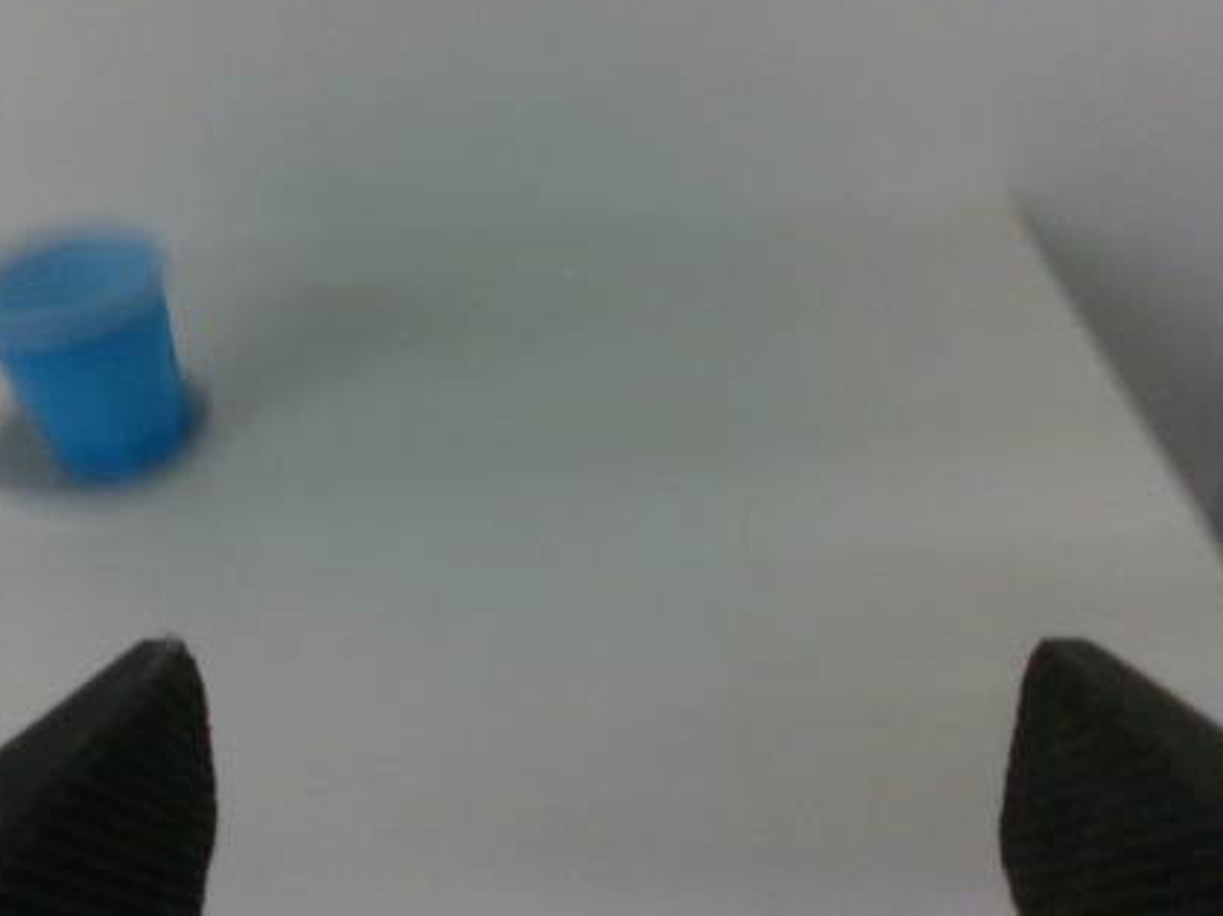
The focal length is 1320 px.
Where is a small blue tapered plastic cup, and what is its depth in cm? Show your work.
Pixel: (62, 301)
Edges: (43, 237), (156, 464)
Span in the image = √((156 - 43)² + (464 - 237)²) = 254 px
Real span ≈ 9.5 cm
Depth = focal length · real span / span in the image = 1320 · 9.5 / 254 = 49.4 cm
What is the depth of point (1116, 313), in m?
0.67
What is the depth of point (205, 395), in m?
0.55
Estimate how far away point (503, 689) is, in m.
0.40
